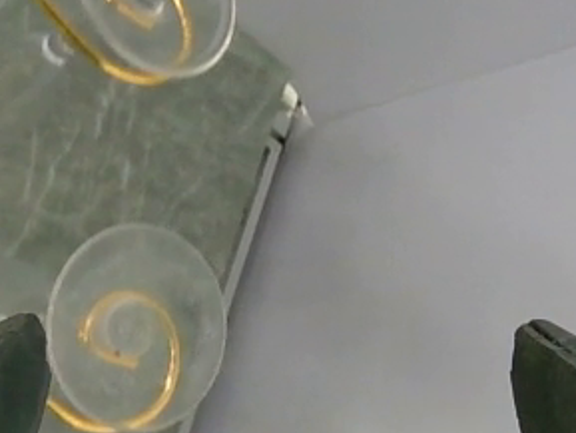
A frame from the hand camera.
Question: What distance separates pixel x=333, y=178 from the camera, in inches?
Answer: Pixel x=333, y=178 sits about 27 inches away.

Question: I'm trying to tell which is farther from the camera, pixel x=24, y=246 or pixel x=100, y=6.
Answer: Looks like pixel x=24, y=246.

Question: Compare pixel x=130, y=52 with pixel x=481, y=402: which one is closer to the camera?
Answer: Pixel x=130, y=52 sits closer.

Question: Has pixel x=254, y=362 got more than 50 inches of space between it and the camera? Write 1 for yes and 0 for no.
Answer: 0

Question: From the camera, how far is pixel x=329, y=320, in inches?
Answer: Roughly 23 inches.

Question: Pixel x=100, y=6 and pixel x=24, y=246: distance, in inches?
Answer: It comes to 11 inches.

